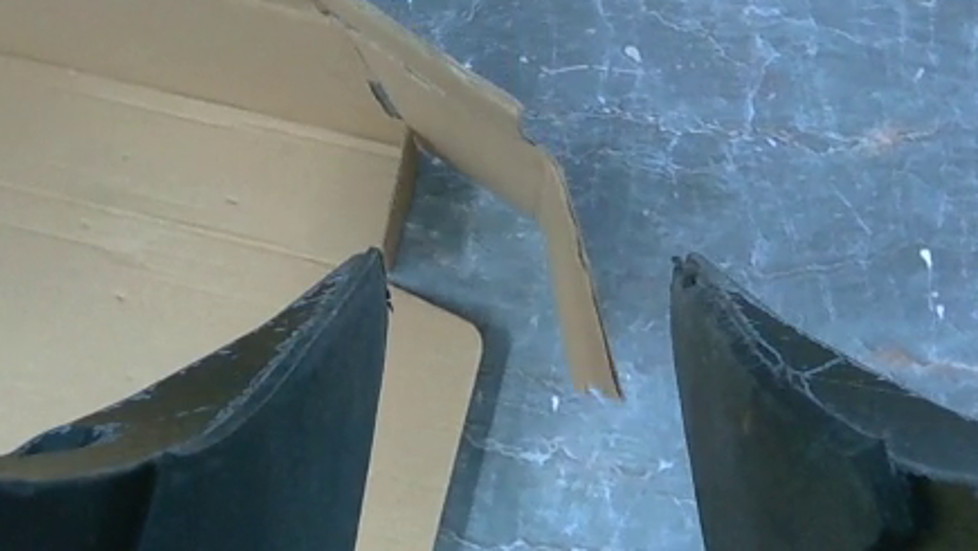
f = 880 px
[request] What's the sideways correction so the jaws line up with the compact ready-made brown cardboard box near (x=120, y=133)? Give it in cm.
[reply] Left by 18.6 centimeters
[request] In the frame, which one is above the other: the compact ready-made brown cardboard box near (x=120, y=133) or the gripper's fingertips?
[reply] The compact ready-made brown cardboard box near (x=120, y=133)
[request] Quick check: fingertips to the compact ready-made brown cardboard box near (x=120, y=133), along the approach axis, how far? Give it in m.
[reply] Approx. 0.183 meters
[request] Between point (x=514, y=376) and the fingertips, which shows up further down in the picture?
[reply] Point (x=514, y=376)
